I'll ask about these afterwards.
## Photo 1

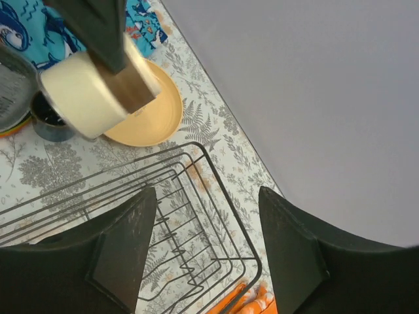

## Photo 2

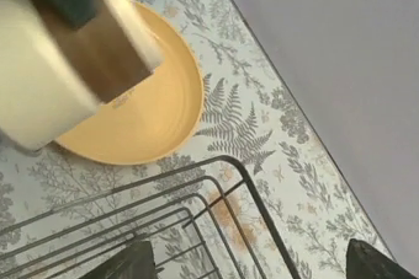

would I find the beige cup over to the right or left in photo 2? left
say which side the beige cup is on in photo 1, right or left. left
